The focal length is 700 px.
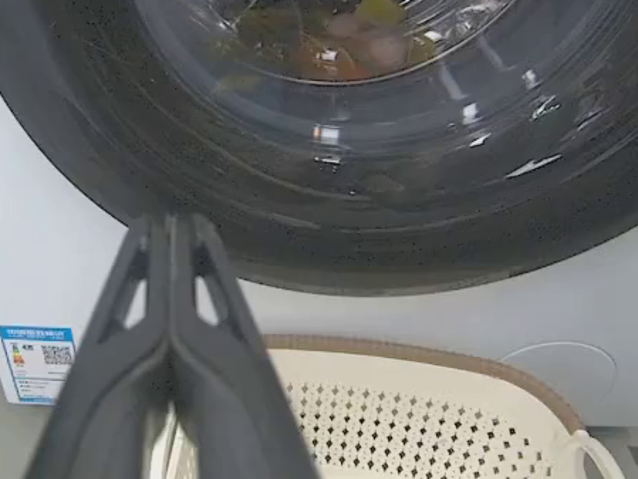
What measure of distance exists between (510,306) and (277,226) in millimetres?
218

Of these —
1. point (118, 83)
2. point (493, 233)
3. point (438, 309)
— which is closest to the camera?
point (118, 83)

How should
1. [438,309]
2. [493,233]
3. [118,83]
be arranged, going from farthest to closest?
[438,309], [493,233], [118,83]

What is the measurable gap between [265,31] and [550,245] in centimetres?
23.7

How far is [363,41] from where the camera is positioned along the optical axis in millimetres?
481

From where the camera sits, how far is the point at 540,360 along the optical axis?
25.22 inches

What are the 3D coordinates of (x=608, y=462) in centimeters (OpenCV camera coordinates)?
(18.7, 14.7, 50.9)

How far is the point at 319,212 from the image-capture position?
1.586 feet

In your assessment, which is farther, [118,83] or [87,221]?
[87,221]

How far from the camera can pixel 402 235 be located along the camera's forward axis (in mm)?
493

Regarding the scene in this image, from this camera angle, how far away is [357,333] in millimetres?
608

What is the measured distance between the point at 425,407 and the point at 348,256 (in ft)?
0.624

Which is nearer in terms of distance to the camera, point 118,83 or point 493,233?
point 118,83

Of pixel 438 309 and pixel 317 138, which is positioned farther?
pixel 438 309

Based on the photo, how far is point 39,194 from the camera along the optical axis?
0.497 meters

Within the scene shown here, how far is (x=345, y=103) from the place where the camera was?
1.653 ft

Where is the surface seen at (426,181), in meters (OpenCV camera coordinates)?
(0.069, -0.039, 0.482)

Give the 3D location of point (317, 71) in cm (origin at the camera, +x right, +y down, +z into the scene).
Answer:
(-0.2, -11.8, 49.2)

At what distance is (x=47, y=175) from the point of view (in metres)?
0.487

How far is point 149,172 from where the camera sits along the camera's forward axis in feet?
1.493

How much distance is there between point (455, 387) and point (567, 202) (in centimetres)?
19.9

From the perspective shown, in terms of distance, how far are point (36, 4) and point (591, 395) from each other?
1.864 feet

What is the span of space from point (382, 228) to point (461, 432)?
0.761ft
